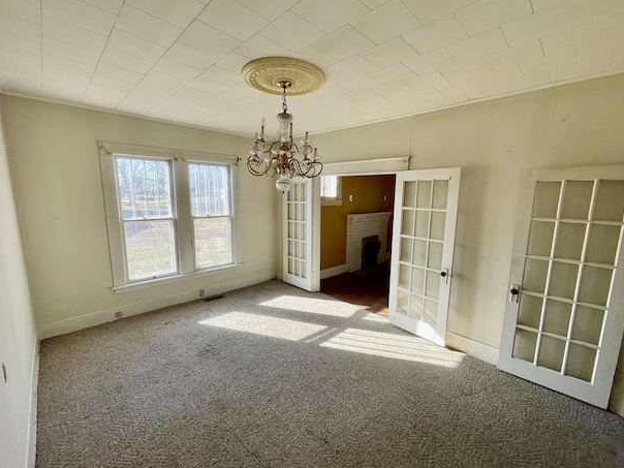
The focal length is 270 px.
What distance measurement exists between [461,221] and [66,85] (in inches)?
163

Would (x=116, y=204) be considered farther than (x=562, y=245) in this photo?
Yes

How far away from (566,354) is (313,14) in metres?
3.30

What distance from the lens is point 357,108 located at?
313 cm

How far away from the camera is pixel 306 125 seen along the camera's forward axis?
13.2 ft

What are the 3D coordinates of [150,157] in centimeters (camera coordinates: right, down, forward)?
(-223, -105, 383)

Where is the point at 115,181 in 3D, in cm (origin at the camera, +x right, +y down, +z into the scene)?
(-251, -67, 354)

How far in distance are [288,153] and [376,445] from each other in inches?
91.0

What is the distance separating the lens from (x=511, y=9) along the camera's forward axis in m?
1.43

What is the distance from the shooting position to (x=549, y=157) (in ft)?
7.87

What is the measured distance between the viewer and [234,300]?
440cm

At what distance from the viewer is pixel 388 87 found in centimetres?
249

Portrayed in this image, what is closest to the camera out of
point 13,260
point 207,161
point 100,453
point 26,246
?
point 100,453

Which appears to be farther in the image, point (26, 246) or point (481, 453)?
point (26, 246)

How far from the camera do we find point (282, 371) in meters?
2.65

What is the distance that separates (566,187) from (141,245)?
16.0 ft

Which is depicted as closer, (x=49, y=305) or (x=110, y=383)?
(x=110, y=383)

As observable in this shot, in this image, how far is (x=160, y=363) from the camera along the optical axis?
278 cm

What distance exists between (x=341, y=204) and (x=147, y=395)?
4.41m

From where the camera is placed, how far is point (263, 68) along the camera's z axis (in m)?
2.07

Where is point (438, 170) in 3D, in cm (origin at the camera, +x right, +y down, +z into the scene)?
(140, -70, 300)

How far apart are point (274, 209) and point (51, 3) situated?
3.99 m

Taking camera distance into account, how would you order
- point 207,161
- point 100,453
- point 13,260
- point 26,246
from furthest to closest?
point 207,161, point 26,246, point 13,260, point 100,453
